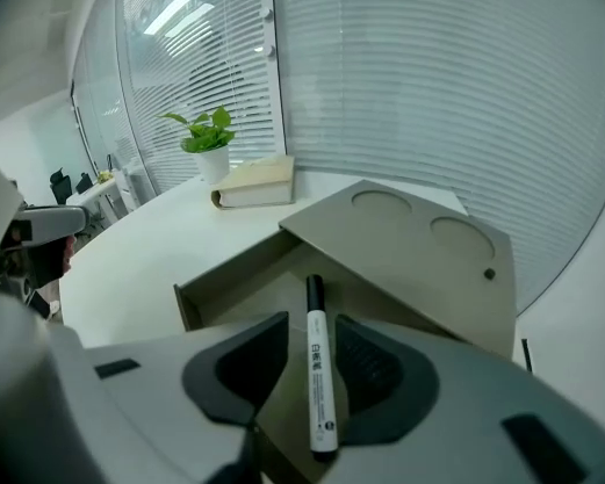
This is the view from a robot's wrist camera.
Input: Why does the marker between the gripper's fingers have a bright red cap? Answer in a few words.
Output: Its cap is black, not red.
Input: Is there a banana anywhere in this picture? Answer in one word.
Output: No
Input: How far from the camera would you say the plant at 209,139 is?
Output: 382 mm.
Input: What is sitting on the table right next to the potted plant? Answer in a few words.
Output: A thick book
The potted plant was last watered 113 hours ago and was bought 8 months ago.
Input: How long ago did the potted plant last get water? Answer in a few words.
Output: 113 hours ago
